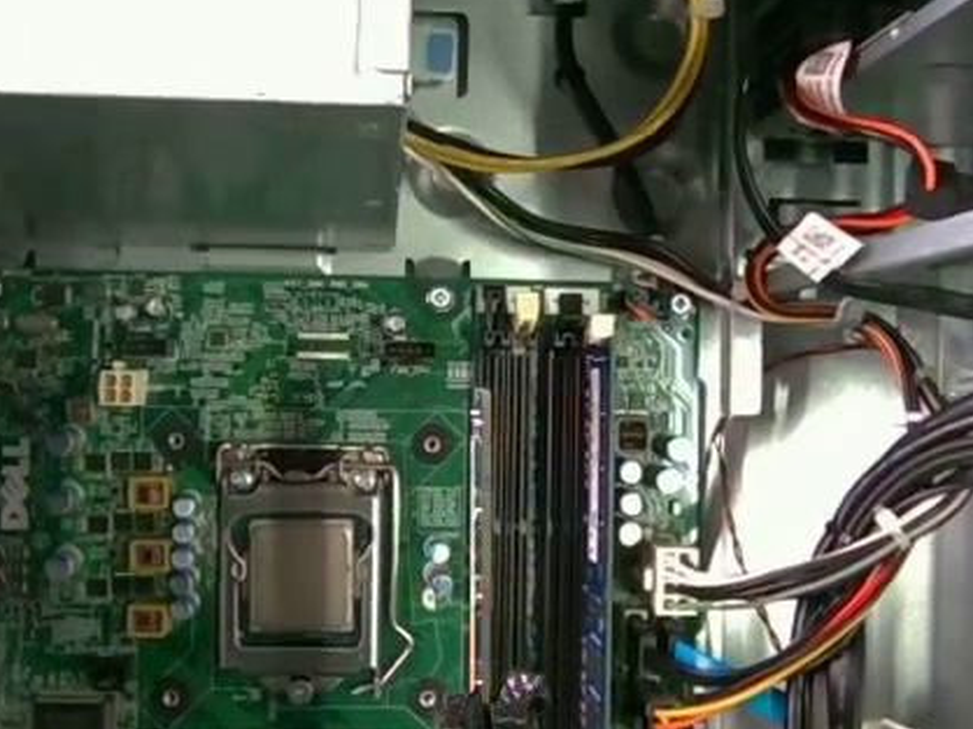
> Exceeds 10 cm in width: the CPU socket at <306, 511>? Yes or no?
No
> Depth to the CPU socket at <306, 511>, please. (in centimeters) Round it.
Approx. 27 cm
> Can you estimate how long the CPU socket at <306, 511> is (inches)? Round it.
Approx. 3 in
